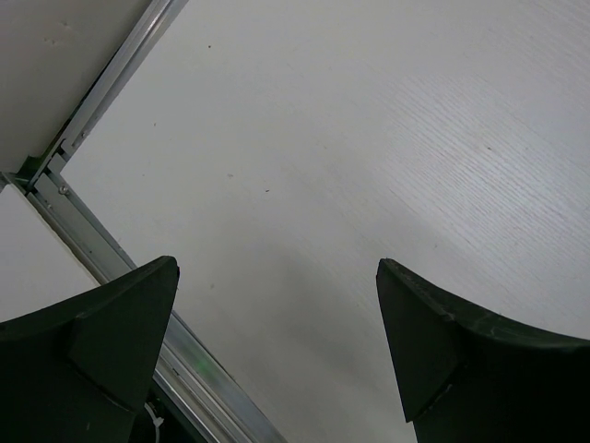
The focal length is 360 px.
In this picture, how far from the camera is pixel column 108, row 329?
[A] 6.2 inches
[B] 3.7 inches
B

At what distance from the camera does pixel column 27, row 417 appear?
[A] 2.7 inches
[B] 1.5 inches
A

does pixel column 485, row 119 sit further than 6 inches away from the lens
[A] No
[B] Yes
B

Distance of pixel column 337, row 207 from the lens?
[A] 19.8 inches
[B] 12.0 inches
B

